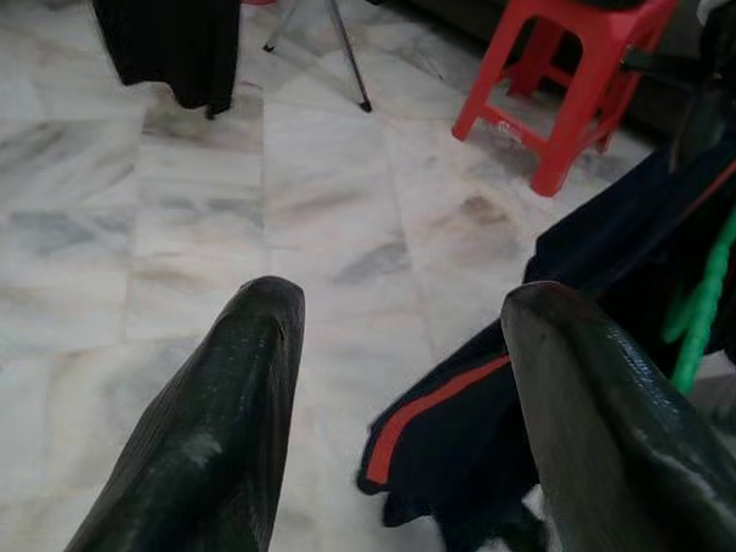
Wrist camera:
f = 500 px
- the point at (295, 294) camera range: 3.6 in.
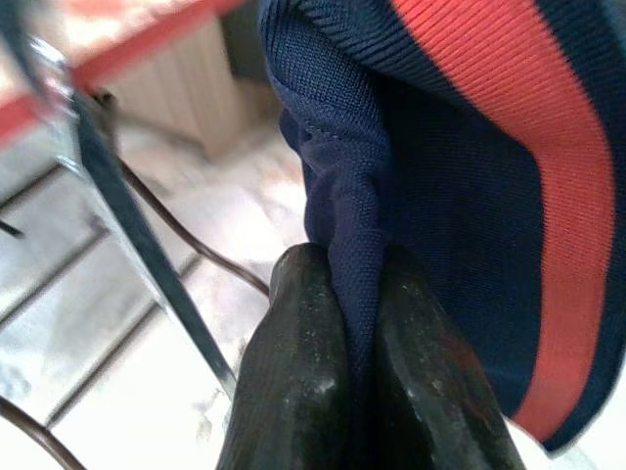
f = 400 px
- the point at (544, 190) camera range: 3.2 in.
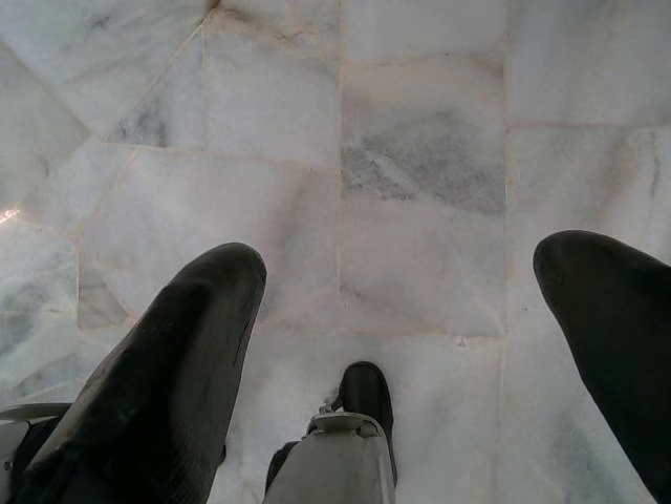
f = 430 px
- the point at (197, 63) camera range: 27.5 in.
